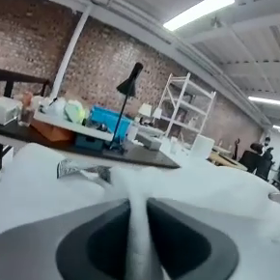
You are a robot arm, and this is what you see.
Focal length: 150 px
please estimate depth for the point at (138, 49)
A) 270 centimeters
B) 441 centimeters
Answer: A) 270 centimeters
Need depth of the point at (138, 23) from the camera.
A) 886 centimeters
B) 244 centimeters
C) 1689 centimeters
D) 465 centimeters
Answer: B) 244 centimeters
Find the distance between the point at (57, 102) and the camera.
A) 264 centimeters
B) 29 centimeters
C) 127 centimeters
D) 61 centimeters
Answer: D) 61 centimeters
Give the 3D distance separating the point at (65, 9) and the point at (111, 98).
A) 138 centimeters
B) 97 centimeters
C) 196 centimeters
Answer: C) 196 centimeters
